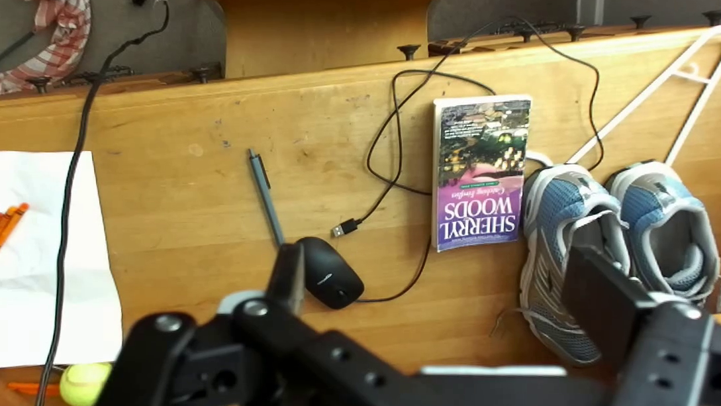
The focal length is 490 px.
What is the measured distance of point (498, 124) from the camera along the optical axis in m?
0.526

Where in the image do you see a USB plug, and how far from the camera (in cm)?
(345,228), 58.5 cm

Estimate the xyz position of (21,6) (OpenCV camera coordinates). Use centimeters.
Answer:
(-85.4, -49.4, 119.7)

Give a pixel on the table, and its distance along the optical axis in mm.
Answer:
[177, 222], 571 mm

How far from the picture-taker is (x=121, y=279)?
59.0cm

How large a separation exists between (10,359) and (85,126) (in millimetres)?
323

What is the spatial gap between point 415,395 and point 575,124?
0.560 meters

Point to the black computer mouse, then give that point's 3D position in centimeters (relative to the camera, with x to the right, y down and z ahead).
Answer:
[330,273], at (-3.7, 8.5, 58.0)

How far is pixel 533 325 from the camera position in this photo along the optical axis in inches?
24.58

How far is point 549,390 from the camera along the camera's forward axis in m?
0.092

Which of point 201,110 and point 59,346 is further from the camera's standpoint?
point 59,346

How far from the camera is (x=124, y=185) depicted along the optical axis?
0.551 m

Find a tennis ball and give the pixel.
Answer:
(84, 384)

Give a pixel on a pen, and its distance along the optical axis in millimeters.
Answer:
(265,196), 561 millimeters

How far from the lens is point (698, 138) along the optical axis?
590 millimetres

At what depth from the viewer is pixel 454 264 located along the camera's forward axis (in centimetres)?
62.0

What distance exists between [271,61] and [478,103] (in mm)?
341

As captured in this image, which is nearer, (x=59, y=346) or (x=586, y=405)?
(x=586, y=405)

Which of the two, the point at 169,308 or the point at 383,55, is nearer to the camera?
the point at 169,308

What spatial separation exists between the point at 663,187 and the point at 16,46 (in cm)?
144.6

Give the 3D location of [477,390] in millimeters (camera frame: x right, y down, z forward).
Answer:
(22, 35, 91)

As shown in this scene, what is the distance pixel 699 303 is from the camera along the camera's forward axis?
0.544 m
